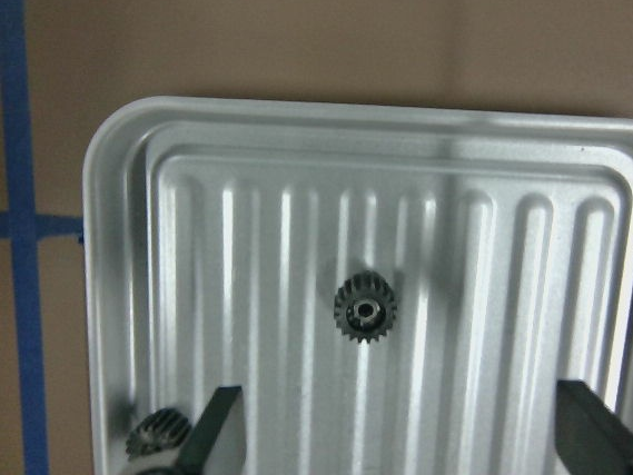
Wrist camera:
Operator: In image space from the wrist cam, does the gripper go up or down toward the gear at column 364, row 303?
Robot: up
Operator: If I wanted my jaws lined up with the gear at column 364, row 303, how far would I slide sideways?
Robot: 1.0 centimetres left
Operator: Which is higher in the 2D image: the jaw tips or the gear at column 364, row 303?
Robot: the gear at column 364, row 303
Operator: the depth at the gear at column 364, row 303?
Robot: ~17.6 centimetres
